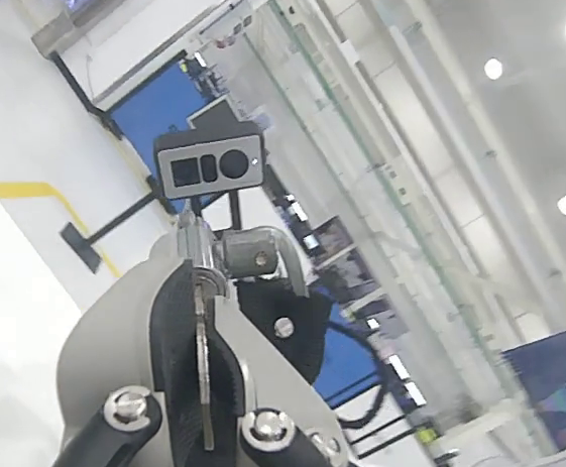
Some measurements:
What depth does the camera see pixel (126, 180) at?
411 centimeters
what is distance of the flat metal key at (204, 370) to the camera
12 centimeters
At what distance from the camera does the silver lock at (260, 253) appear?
23 centimeters
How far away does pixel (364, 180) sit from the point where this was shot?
528 centimeters
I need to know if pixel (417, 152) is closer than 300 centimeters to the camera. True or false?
false
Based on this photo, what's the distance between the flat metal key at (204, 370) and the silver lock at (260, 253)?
12 centimeters
